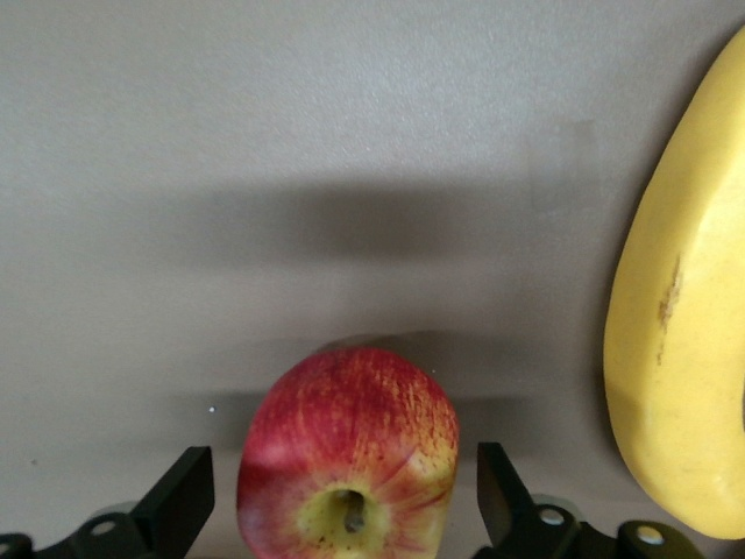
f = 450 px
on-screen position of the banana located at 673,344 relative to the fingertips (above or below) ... above
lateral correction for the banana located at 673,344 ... right
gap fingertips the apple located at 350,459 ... 0.05 m
